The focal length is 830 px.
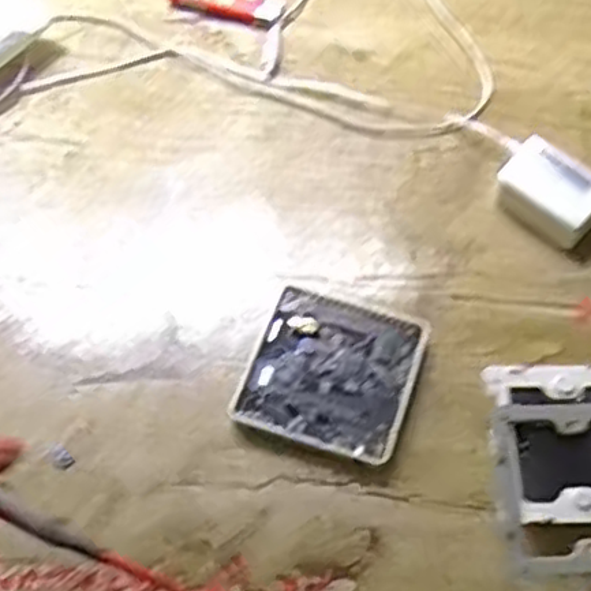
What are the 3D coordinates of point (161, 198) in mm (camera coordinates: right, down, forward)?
(-83, -60, 525)

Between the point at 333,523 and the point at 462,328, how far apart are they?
0.135 metres

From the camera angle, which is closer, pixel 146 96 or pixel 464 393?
pixel 464 393

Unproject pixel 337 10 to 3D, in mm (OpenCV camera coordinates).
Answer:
(31, -207, 604)

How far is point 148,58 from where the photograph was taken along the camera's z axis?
58.8 cm

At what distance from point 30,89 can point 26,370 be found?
20.6 centimetres

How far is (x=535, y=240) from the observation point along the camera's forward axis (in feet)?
1.654

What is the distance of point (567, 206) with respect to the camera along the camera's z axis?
480 mm

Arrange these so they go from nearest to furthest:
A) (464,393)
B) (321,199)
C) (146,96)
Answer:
(464,393) < (321,199) < (146,96)

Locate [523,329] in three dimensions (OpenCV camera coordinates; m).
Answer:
(0.133, 0.020, 0.474)

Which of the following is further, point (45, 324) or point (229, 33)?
point (229, 33)

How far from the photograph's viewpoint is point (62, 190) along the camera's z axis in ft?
1.749

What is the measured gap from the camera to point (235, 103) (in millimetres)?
566

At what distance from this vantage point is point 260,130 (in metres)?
0.552

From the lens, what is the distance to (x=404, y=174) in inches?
20.87

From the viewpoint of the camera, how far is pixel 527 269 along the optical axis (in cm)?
49.5

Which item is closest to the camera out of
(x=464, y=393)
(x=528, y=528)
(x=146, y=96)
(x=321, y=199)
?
(x=528, y=528)

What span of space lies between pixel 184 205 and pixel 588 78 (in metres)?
0.296

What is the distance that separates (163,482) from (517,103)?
1.114ft

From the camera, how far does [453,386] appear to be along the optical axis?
45.4 cm

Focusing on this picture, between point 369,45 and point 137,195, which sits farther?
point 369,45

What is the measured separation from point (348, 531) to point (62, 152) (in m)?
0.303

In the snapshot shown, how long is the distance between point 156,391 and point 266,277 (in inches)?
3.57
